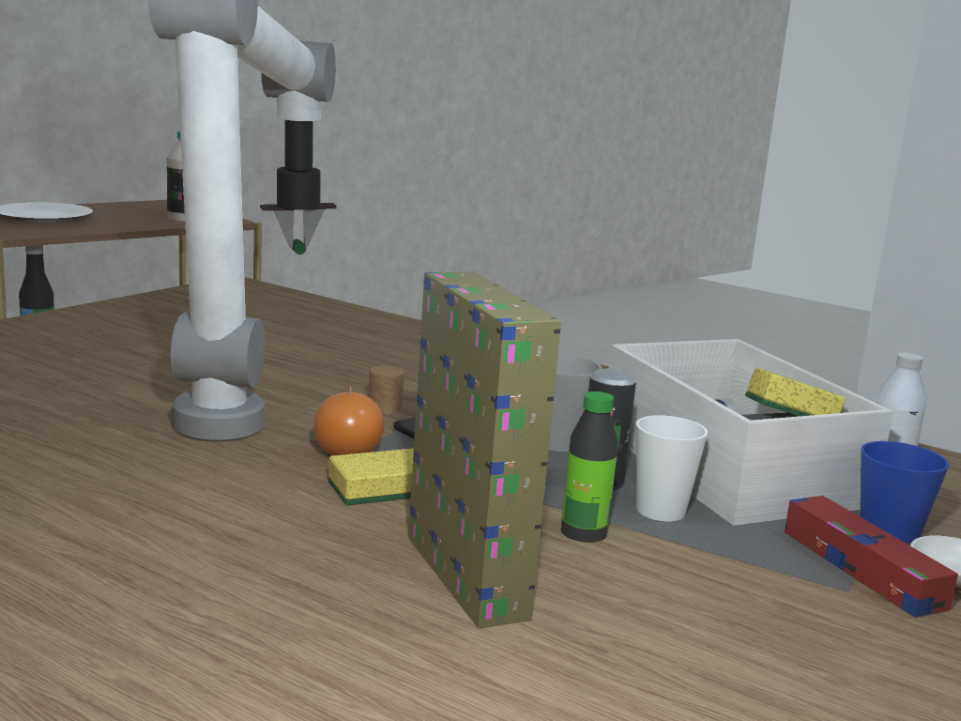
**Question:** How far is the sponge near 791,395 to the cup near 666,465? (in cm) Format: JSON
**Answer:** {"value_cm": 19}

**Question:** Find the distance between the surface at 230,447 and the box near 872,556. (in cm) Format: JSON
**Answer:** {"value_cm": 73}

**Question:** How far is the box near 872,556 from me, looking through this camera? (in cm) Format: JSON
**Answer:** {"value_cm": 107}

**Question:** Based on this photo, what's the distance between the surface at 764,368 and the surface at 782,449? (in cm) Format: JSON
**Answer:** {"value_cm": 27}

